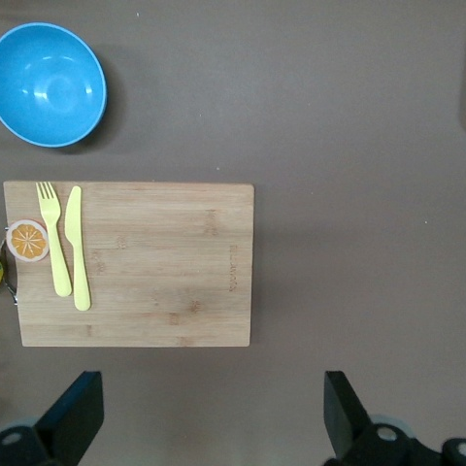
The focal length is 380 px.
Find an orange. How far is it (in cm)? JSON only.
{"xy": [26, 235], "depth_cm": 49.7}
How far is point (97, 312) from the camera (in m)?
0.531
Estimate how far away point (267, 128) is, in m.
0.501
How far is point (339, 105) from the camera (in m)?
0.500
